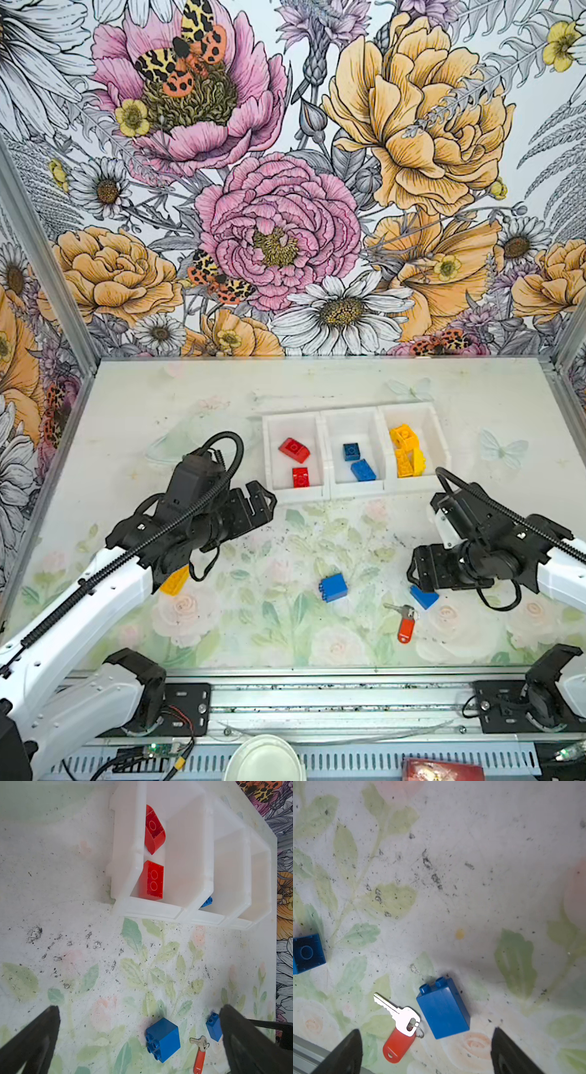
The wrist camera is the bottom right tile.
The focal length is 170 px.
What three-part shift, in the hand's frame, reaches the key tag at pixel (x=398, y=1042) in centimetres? left 2.9, down 7.6, forward 4.7
